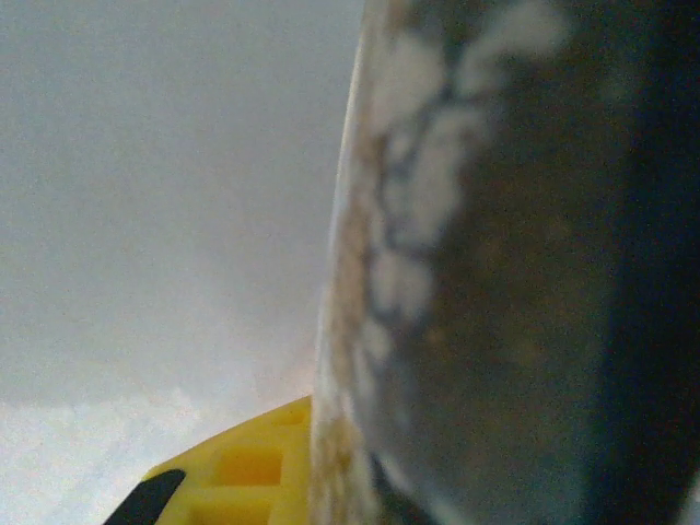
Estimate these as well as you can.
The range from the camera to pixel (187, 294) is five inches.
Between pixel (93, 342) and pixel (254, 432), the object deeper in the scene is pixel (93, 342).
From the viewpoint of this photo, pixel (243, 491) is two inches away.
